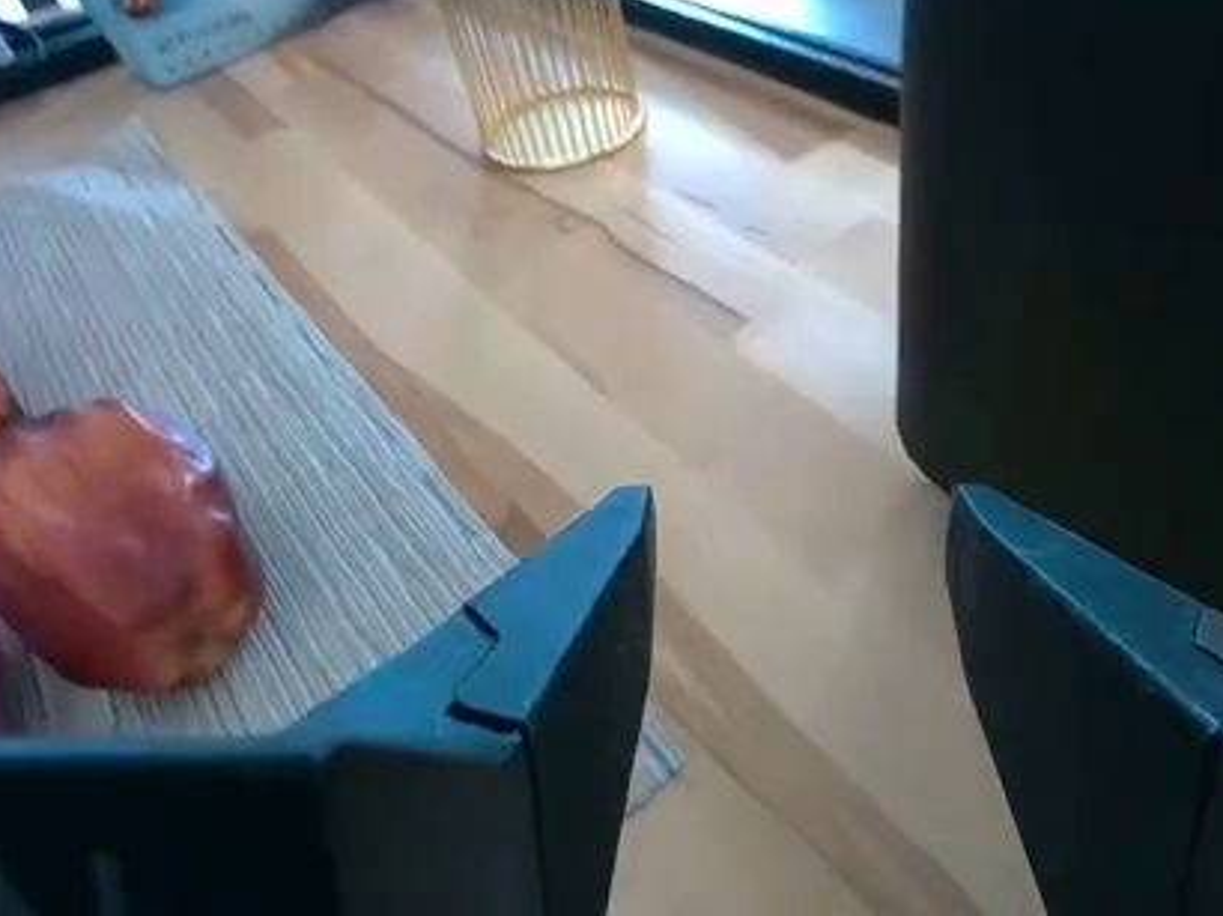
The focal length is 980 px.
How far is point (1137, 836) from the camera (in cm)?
6.9
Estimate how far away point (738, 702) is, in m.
0.231
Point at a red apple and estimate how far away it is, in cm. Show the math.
Location: (105, 544)
Edges: (34, 420), (194, 682)
Apparent span = sqrt((194 - 34)^2 + (682 - 420)^2) = 307 px
Physical span: about 7.7 cm
Depth = focal length * physical span / apparent span = 980 * 7.7 / 307 = 24.6 cm
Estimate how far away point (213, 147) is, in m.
0.502
